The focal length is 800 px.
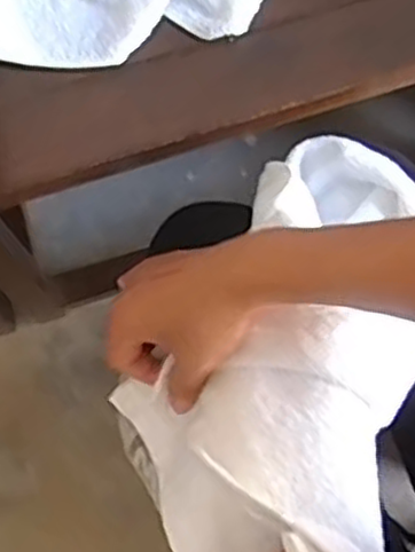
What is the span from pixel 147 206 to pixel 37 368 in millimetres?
233

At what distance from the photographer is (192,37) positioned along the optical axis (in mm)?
561

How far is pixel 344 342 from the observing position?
494mm

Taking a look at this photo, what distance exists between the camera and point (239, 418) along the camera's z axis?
1.598ft

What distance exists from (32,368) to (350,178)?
537 mm

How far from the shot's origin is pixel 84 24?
1.837ft

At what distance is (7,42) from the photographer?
55.0 cm

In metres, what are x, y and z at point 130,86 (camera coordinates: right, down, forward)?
(-0.057, -0.140, 0.574)

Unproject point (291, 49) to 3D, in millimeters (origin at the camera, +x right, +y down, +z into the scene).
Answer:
(61, -163, 564)

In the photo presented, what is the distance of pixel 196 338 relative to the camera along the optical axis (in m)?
0.483

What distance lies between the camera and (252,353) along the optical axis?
0.497 metres

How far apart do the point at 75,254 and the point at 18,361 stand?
5.50 inches

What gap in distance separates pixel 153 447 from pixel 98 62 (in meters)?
0.263

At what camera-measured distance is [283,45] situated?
56.4 centimetres

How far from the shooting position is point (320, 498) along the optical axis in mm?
481

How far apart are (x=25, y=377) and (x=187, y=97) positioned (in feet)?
1.643

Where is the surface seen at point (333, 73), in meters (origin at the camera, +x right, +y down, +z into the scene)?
(0.090, -0.145, 0.564)
